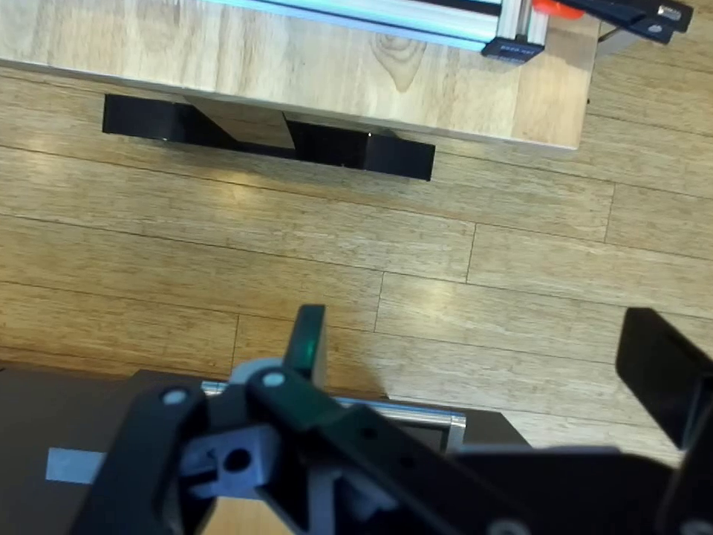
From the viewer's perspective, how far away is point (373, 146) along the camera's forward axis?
41.63 inches

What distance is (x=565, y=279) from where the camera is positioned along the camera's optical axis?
4.075 ft

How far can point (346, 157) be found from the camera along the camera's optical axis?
1057mm

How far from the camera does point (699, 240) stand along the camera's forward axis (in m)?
1.25

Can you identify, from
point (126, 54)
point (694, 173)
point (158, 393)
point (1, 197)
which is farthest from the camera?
point (694, 173)

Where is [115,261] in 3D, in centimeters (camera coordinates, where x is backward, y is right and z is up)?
(-116.0, -50.7, 1.3)

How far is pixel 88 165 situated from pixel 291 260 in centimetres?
45.9

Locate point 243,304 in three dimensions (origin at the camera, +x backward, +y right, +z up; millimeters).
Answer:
(-1188, -244, -80)

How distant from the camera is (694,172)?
4.049 ft

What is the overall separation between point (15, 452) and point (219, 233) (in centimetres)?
55.8

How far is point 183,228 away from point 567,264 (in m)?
0.85

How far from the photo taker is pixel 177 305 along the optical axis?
46.34 inches

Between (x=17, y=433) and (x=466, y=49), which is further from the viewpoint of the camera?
(x=17, y=433)

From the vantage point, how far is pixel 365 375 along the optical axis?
1.23m

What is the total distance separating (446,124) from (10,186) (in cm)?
107.3

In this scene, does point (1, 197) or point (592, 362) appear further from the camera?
point (592, 362)

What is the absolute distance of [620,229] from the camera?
1.24 m

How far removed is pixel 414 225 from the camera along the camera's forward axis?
120.3cm

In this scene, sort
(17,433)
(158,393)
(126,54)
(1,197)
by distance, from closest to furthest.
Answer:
1. (158,393)
2. (126,54)
3. (17,433)
4. (1,197)

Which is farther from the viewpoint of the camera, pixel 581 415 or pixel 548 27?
pixel 581 415

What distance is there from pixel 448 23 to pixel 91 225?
3.298 ft

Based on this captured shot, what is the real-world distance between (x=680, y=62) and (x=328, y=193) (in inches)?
32.97

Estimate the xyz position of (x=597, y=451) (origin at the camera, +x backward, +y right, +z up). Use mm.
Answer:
(-97, 43, -33)
